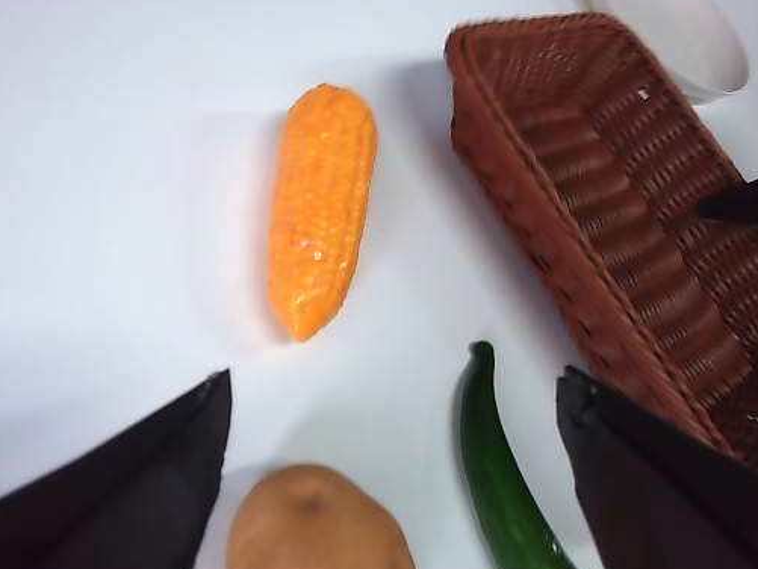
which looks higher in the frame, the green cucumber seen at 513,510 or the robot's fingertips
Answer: The robot's fingertips
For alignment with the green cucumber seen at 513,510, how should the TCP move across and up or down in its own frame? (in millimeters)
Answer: 51 mm to the right, 135 mm down
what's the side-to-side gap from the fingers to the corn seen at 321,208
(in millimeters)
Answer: 33 mm to the left
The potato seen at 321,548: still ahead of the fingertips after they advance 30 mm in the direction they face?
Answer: Yes
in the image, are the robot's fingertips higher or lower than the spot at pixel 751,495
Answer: Higher
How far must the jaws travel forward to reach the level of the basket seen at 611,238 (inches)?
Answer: Approx. 12 in
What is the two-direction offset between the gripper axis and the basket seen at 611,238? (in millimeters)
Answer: 137 mm to the right, 72 mm down
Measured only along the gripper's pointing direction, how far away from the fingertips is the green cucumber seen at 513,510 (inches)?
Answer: Approx. 5 in
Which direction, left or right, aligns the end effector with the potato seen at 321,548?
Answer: Left
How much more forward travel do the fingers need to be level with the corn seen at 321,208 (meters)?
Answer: Approx. 0.18 m
